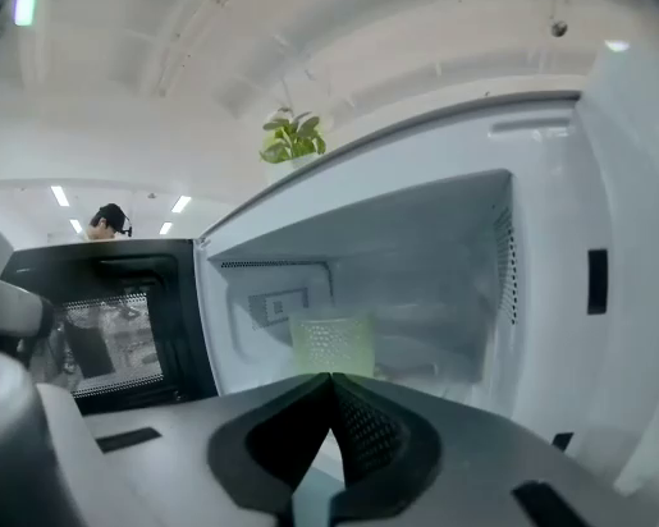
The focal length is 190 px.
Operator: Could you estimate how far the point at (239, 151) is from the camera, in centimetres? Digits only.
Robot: 274.9
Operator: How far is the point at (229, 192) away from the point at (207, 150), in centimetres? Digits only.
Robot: 70.4
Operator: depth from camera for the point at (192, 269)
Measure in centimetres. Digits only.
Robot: 21.2
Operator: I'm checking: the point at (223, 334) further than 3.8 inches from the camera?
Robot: yes
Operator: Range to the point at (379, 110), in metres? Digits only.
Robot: 2.847
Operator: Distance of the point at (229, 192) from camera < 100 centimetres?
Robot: no
